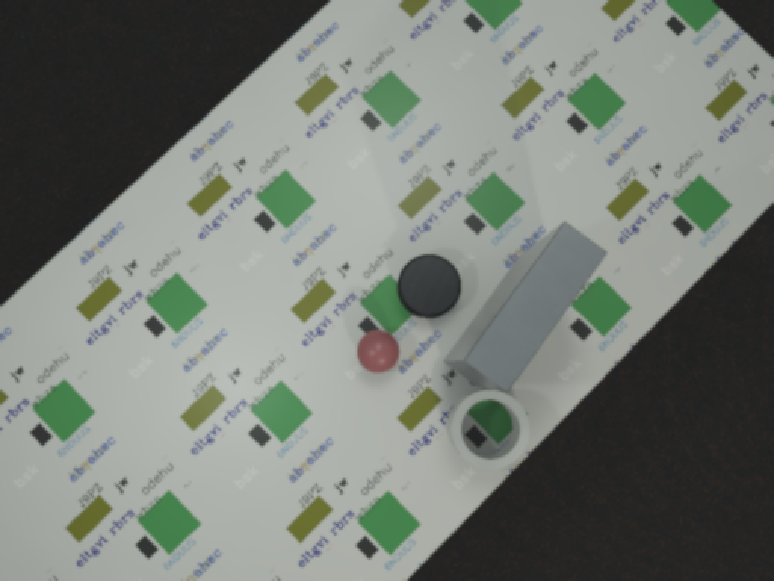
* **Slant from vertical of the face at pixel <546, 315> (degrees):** 90
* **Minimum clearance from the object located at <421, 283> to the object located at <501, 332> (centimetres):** 3.3
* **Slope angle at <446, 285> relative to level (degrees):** 0
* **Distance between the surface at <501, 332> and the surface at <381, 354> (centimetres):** 21.7
